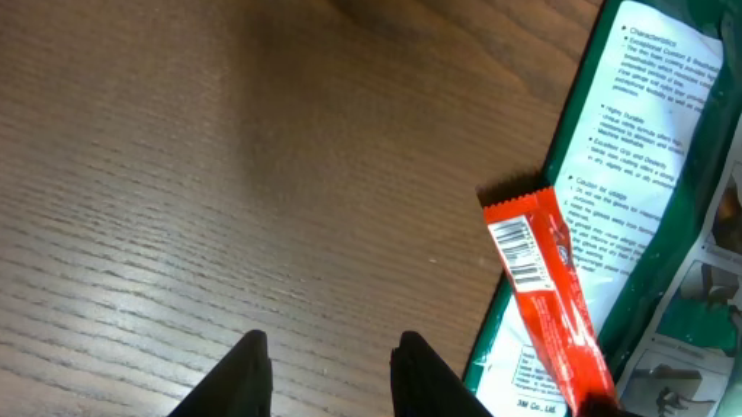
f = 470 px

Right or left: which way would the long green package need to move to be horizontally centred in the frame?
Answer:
Left.
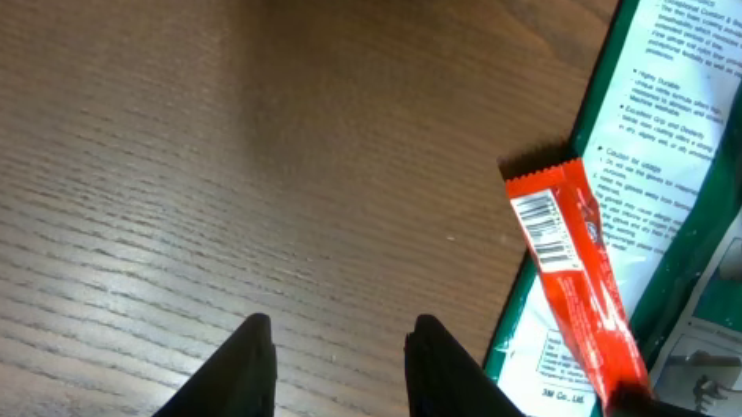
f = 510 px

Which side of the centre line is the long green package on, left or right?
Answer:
Right.
